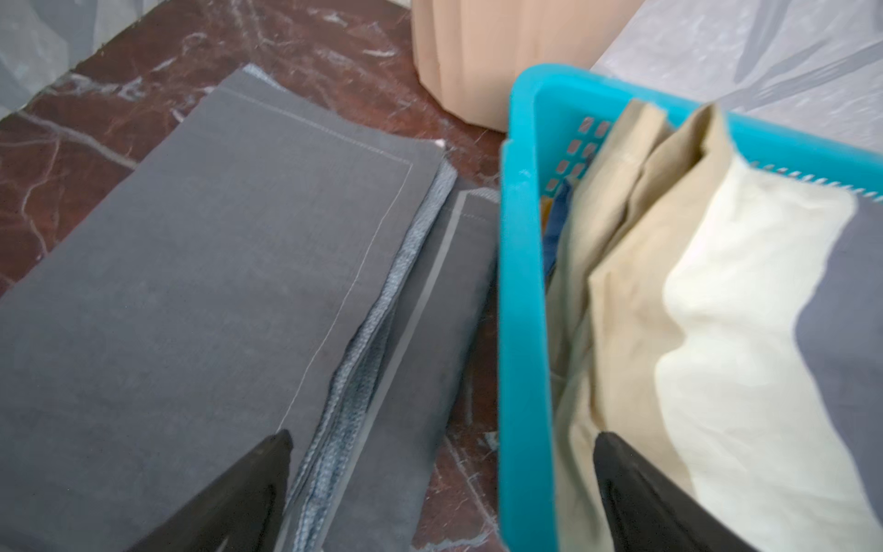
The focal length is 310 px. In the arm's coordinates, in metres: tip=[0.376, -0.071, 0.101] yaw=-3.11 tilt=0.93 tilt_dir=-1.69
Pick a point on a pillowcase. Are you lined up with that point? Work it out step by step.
Pillowcase: pixel (741, 311)
Going straight down, the gripper lands at: (409, 440)
Offset right in the image ~ 0.166 m
Offset up in the image ~ 0.058 m
Image right, in the arm's axes = (cos(yaw), sin(yaw)) = (cos(-3.11), sin(-3.11)) = (-1.000, -0.032)
Image up, in the arm's axes = (-sin(yaw), cos(yaw)) = (0.032, -1.000)
Move = offset right * image right + offset up * image up = 0.166 * (-1.000, -0.032) + 0.058 * (0.032, -1.000) = (-0.164, -0.063) m
Target = tip + move = (0.376, -0.071) + (-0.164, -0.063) = (0.212, -0.134) m
Distance to move = sqrt((-0.164)**2 + (-0.063)**2) = 0.176 m
Lined up (within 0.02 m)? 0.176 >= 0.02, so no
